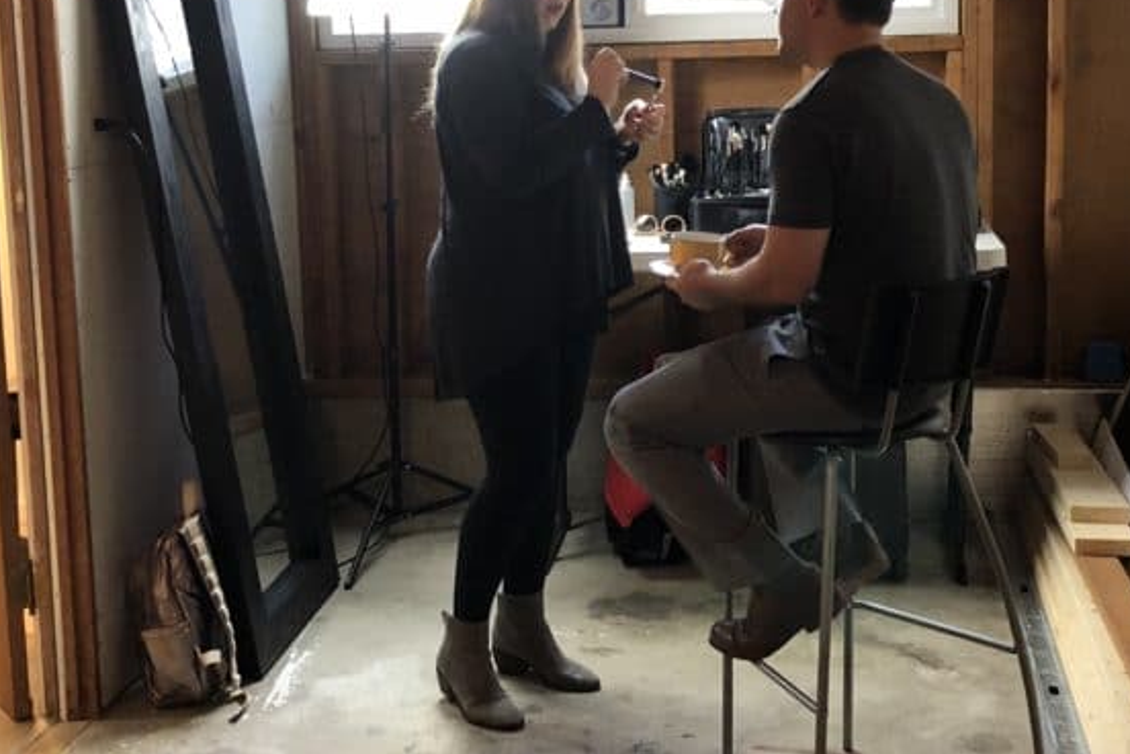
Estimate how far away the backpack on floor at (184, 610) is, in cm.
316.2
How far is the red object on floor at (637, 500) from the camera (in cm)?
386.5
